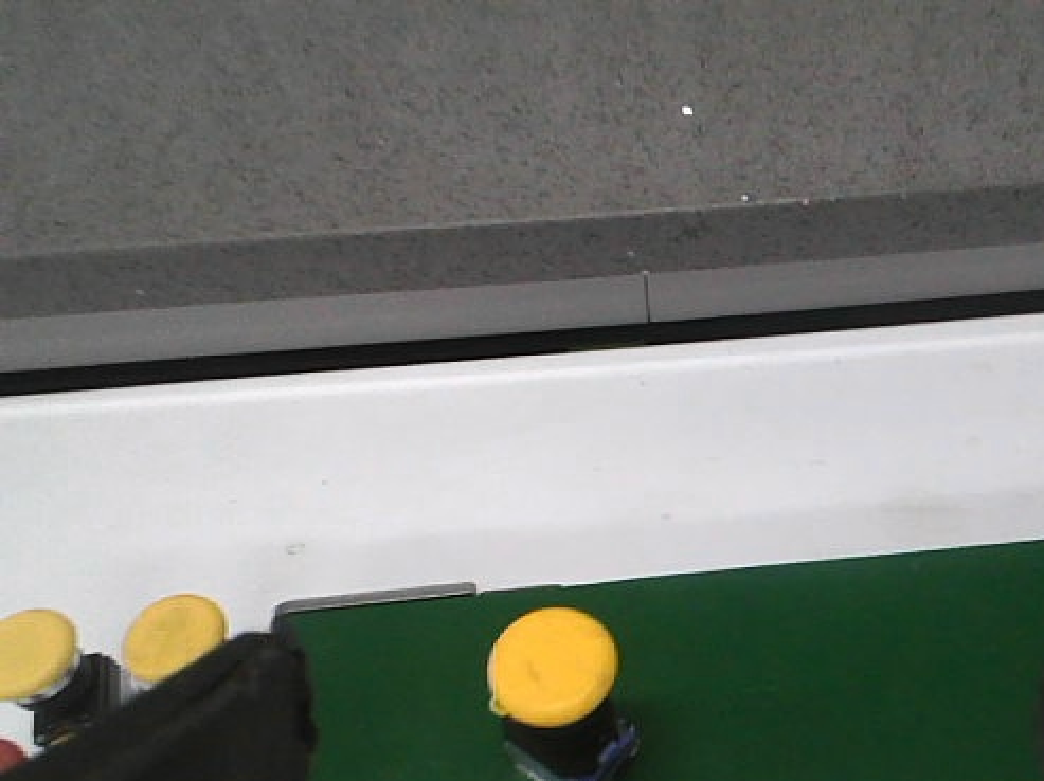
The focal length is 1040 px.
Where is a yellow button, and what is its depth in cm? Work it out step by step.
Pixel: (553, 661)
Endpoints: (488, 667), (617, 667)
Span in the image = 617 - 488 = 129 px
Real span ≈ 3.7 cm
Distance from the camera = focal length * real span / span in the image = 1040 * 3.7 / 129 = 29.8 cm
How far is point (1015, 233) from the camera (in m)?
0.528
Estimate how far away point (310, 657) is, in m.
0.388
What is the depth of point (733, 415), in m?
0.542
